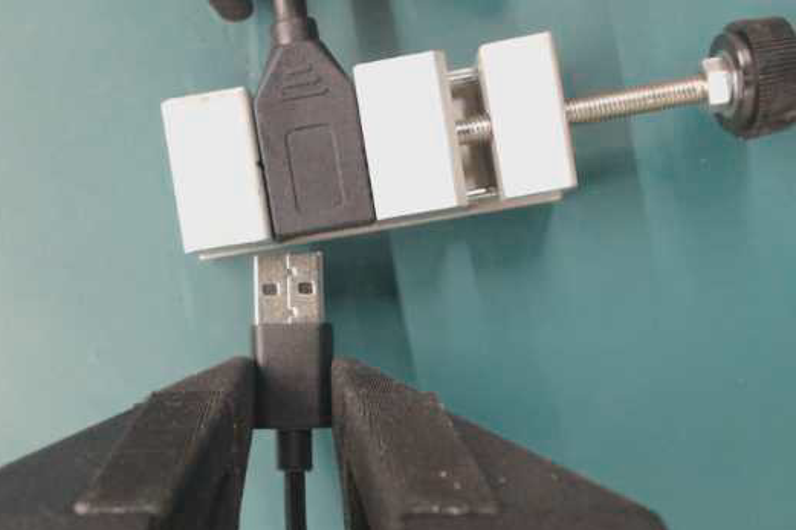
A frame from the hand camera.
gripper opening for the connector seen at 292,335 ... 1.3 cm
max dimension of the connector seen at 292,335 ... 2.9 cm
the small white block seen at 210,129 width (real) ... 1.3 cm
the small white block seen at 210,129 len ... 2.3 cm
